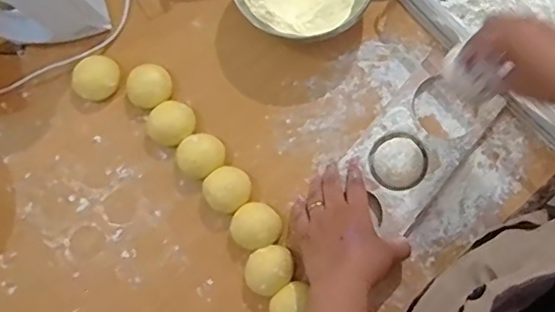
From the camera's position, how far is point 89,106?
68.2cm

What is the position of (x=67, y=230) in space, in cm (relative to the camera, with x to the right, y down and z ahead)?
(-22.6, 7.9, 65.6)

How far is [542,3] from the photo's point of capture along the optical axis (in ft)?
1.94

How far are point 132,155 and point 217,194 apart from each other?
12.3 cm

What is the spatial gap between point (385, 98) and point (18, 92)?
0.44 m

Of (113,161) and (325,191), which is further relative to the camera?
(113,161)

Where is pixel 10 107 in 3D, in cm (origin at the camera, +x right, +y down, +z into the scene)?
(-31.2, -6.3, 70.3)

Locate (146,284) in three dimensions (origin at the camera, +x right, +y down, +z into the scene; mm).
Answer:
(-135, 135, 630)

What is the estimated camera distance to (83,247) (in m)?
0.65

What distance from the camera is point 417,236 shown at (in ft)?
1.92

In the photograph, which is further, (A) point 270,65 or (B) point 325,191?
(A) point 270,65

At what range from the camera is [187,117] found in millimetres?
644

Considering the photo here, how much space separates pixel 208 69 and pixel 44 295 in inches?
11.90

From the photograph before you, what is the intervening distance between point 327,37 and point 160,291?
339 millimetres

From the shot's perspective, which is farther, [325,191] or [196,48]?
[196,48]

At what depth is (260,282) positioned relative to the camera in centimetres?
57.6

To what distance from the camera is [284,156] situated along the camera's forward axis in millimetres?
637

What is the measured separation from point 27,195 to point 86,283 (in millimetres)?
126

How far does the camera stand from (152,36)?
686mm

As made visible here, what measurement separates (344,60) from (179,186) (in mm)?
244

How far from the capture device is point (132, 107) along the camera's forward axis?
669 mm
